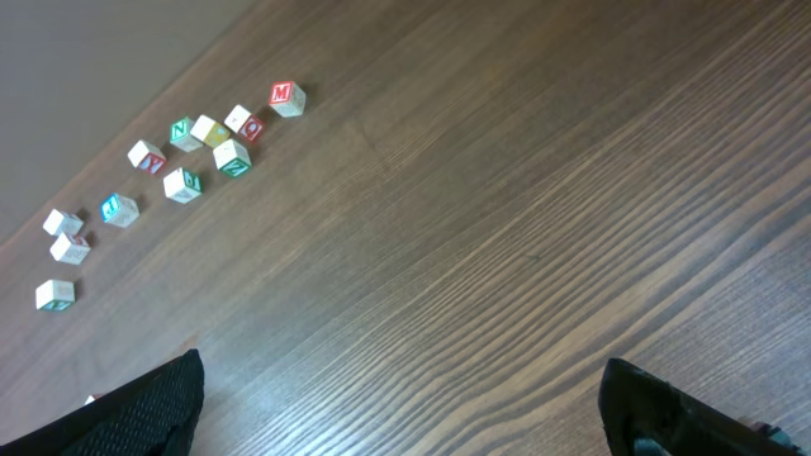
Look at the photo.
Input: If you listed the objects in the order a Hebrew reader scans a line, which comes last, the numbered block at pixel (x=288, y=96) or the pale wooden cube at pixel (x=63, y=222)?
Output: The pale wooden cube.
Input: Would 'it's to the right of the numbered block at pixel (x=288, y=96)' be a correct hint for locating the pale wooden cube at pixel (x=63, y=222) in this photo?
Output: No.
